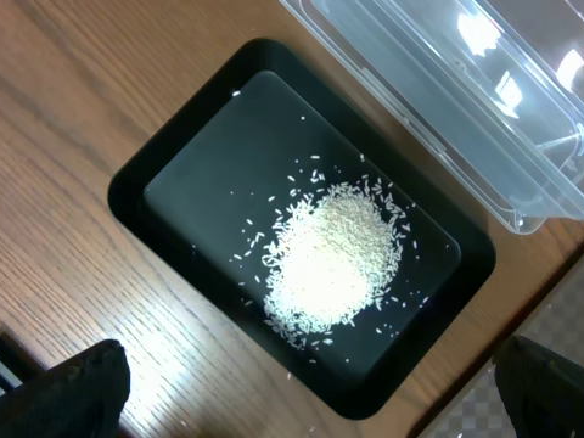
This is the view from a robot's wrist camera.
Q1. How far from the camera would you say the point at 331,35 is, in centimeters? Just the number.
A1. 35.7

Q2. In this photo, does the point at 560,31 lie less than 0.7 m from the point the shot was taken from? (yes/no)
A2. yes

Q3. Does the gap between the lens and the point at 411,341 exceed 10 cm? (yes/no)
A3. yes

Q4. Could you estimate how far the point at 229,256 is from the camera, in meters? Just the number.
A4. 0.342

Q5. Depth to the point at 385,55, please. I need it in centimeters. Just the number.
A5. 32.0

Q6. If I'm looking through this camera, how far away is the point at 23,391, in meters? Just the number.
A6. 0.069

